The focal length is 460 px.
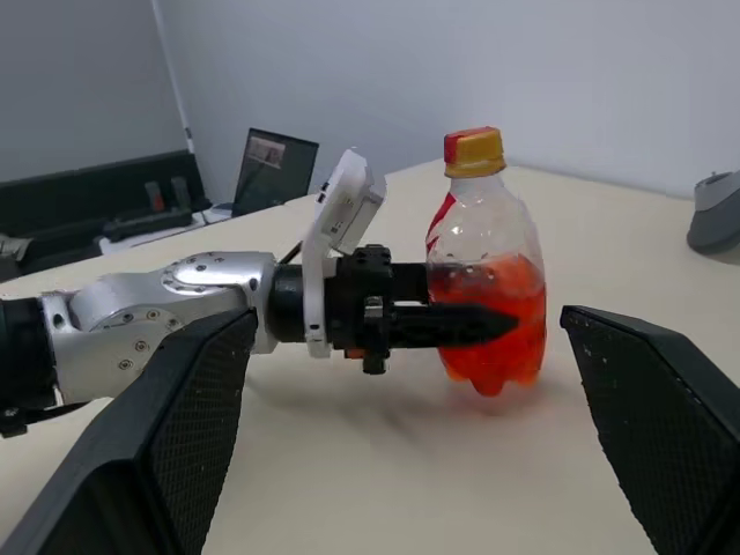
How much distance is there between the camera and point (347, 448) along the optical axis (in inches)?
11.24

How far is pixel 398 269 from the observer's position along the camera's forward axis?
293mm

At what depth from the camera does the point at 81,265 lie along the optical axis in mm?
587

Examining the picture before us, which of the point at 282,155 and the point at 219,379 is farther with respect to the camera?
the point at 282,155

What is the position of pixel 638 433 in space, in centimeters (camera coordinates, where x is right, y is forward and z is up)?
(4.6, 7.5, -2.6)

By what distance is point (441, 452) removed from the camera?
0.898 ft

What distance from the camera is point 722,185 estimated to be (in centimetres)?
42.9

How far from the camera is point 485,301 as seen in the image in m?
0.257

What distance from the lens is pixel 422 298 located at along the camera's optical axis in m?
0.295

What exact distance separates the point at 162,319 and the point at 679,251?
49.4cm

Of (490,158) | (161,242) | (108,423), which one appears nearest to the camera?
(108,423)

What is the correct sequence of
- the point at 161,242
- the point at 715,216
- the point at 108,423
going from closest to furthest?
1. the point at 108,423
2. the point at 715,216
3. the point at 161,242

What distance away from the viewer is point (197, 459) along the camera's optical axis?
6.9cm

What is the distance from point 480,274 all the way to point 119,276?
197 mm

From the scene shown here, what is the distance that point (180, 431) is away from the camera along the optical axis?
6.4cm

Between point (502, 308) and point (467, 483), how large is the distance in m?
0.100

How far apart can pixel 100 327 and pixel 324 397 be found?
15.6 centimetres

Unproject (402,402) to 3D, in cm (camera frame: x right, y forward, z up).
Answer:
(2.7, 31.2, -8.6)

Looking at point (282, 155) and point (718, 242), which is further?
point (282, 155)

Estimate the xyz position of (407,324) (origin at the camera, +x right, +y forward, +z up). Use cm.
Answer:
(2.5, 25.5, -2.6)

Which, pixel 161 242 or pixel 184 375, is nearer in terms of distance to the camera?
pixel 184 375

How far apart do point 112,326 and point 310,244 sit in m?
0.107
